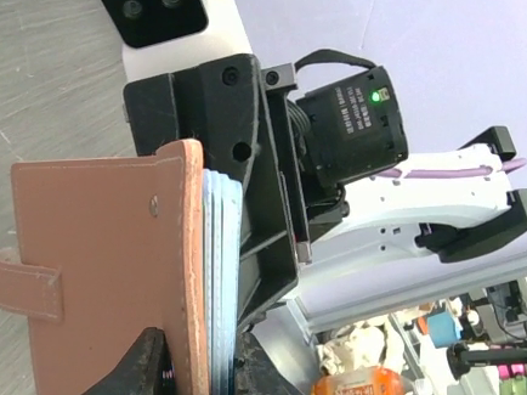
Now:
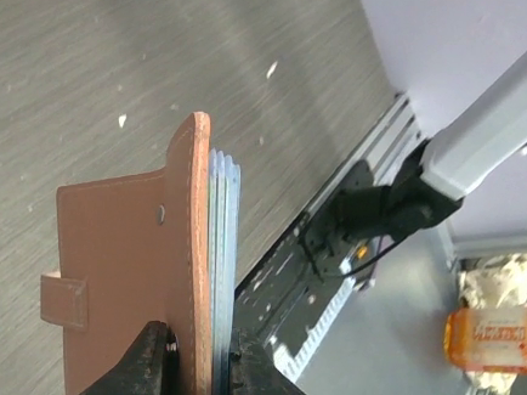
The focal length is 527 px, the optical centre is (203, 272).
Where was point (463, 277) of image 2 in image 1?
[320, 349]
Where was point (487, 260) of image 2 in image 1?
[337, 331]
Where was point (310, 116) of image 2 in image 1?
hidden
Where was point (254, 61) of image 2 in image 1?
hidden
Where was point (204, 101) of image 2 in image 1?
hidden
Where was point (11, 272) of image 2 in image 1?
out of view
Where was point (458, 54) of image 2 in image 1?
hidden
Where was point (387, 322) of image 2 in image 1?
out of view
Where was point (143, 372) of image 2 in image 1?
on the gripper
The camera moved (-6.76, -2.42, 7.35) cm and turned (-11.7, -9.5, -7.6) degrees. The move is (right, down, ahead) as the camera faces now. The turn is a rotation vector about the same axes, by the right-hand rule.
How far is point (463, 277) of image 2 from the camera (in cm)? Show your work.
In image 1: (320, 349)
Lens distortion: small
Corrected for the turn = (320, 349) rotated by (11.7, 9.5, 7.6) degrees = (409, 263)
Disparity in x = 409 − 463 = -54 px
Pixels from centre = 409 − 203 = 206 px
Depth = (focal length × move right − pixels from centre × move ahead) ÷ disparity = (527 × (-6.76) − 206 × 7.35) ÷ (-54) = (-3562.52 − 1514.1) ÷ (-54) = -5076.62 ÷ (-54) = 94.0 cm
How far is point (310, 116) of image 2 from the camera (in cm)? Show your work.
In image 1: hidden, so can't triangulate
Depth by eye ≈ 64.0 cm
